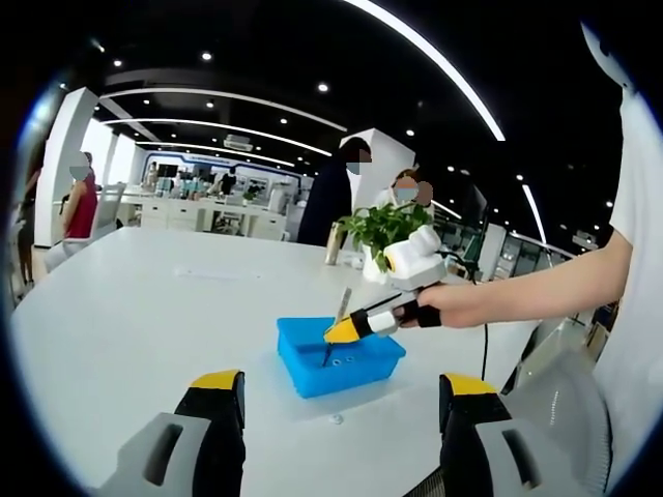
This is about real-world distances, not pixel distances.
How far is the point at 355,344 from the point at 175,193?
5172 millimetres

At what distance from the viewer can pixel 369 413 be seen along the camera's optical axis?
0.236m

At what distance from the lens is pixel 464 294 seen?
23.8cm

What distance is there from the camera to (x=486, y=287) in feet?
0.753

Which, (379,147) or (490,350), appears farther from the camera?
(379,147)

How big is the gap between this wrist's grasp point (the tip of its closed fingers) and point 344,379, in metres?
0.165

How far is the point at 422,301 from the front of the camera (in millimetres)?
259

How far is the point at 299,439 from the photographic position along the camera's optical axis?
17.7 cm

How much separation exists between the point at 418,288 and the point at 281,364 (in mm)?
220

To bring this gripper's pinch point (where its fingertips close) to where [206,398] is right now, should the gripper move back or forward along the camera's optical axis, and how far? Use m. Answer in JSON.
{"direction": "back", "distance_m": 0.050}

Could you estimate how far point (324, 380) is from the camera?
0.237 metres

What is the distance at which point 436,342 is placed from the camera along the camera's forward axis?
470mm

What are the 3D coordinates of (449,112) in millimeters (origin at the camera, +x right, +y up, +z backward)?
(1220, 1839, -1875)

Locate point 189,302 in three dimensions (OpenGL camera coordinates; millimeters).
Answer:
(-311, -68, -352)

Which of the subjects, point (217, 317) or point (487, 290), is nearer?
point (487, 290)

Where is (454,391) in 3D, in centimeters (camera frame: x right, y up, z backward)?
(5.0, -5.7, -8.1)

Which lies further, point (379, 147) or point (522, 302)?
point (379, 147)

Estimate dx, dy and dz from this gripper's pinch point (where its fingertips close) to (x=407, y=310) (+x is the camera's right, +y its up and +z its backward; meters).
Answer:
(0.074, 0.007, -0.148)

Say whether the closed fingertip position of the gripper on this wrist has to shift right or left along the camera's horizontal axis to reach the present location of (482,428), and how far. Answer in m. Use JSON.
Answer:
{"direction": "right", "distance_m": 0.045}

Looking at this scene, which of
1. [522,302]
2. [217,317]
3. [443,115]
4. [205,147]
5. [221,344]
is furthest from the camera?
[205,147]

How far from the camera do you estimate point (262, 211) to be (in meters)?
2.556

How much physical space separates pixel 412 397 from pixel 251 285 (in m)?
0.447

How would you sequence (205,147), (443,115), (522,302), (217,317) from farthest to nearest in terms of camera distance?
(205,147) → (443,115) → (217,317) → (522,302)

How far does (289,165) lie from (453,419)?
17.065 ft

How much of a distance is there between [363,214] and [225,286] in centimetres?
54.5

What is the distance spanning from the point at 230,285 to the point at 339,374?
0.378 meters

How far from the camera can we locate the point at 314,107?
2529mm
